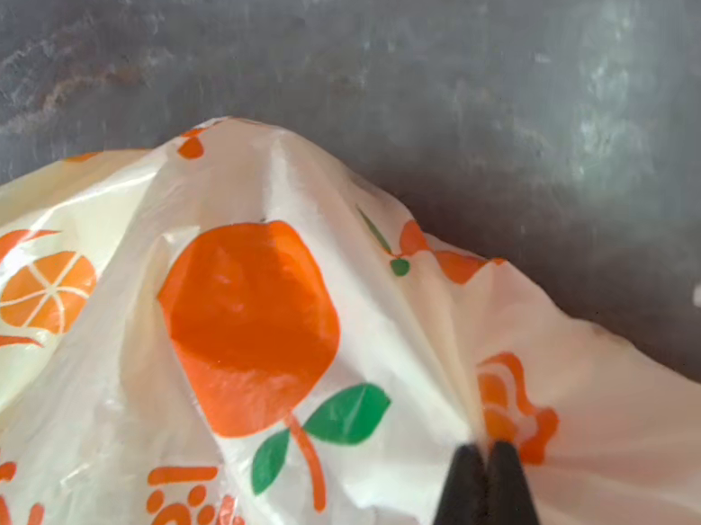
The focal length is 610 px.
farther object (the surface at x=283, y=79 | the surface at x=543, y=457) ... surface at x=283, y=79
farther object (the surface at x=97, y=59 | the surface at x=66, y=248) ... surface at x=97, y=59
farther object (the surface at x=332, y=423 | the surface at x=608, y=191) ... surface at x=608, y=191
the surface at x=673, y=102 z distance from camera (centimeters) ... 19.1
